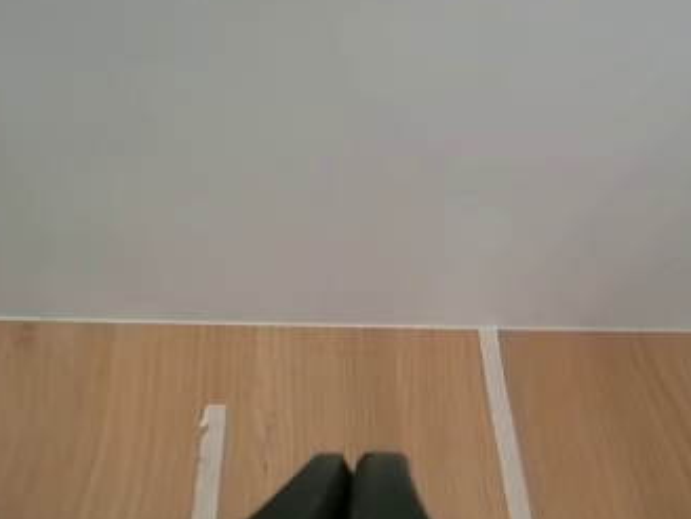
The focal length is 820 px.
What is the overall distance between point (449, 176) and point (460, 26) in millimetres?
89

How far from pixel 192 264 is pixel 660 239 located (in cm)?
26.8

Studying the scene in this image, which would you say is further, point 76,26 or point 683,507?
point 683,507

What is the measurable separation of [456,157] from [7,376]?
0.277 m

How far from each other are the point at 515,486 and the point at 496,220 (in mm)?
146

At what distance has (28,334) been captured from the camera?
0.498m

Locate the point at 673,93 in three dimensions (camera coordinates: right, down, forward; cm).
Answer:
(15.7, -8.0, 37.7)

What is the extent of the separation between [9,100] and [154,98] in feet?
0.208

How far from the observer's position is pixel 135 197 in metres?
0.431

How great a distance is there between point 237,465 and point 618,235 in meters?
0.246

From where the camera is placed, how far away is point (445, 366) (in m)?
0.496

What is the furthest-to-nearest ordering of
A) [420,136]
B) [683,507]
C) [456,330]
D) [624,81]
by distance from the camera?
[456,330]
[683,507]
[420,136]
[624,81]

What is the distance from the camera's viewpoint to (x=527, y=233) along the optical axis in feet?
1.482

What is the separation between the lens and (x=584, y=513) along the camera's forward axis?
1.406 ft

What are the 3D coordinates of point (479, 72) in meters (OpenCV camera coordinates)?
(0.062, -0.085, 0.370)

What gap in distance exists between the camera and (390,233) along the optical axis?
45.2cm

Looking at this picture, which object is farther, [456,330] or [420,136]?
[456,330]

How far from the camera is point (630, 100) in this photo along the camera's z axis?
381 mm

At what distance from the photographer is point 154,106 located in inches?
15.24

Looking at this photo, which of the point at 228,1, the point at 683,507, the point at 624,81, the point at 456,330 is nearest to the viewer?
the point at 228,1

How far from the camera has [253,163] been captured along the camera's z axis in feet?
1.358

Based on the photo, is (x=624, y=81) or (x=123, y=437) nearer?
(x=624, y=81)

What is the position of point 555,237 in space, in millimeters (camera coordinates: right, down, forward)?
(119, -13, 455)
